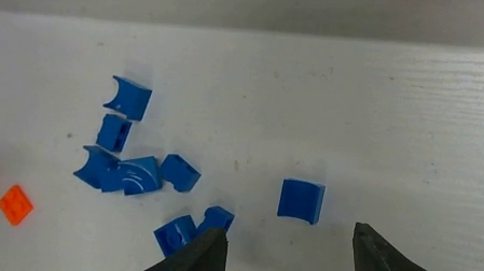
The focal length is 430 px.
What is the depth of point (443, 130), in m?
0.164
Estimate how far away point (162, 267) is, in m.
0.103
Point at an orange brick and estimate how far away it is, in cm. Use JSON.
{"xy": [15, 205], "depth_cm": 22.2}
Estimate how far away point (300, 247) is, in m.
0.183
